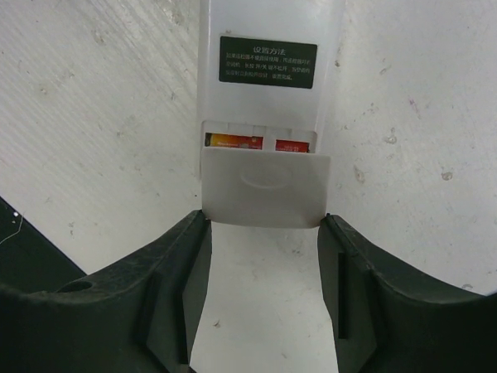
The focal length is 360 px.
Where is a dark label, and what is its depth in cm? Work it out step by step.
Pixel: (265, 62)
Edge pixels: (219, 58), (314, 66)
Apparent size = √((314 - 219)² + (66 - 58)²) = 95 px
Real size ≈ 3.6 cm
Depth = focal length · real size / apparent size = 360 · 3.6 / 95 = 13.6 cm
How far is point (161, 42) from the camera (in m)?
0.152
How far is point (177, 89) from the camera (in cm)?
16.0
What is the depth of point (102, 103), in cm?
16.2
